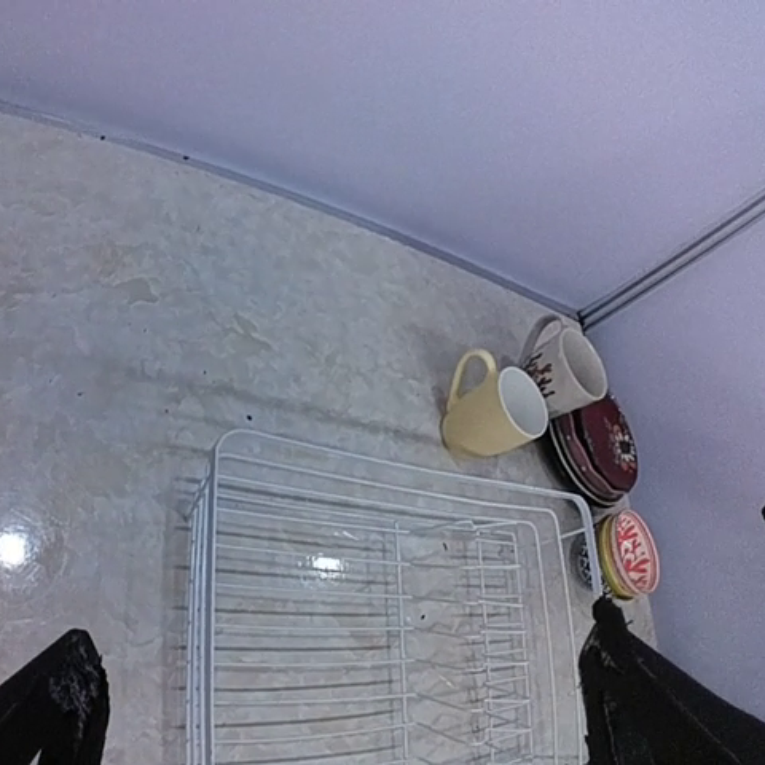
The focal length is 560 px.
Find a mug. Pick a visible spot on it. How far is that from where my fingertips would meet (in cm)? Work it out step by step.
Where the fingertips would meet: at (340, 662), depth ≈ 9.4 cm
Mug: at (502, 413), depth ≈ 55.0 cm
Forward = object depth - fingertip depth = 55.0 - 9.4 = 45.6 cm
Right of the fingertips ≈ 16.9 cm
Down from the fingertips ≈ -2.1 cm
Total distance = sqrt(forward^2 + right^2 + down^2) = sqrt(45.6^2 + 16.9^2 + (-2.1)^2) = 48.7 cm
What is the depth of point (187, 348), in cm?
49.9
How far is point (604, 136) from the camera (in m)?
0.636
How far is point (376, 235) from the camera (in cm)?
73.4
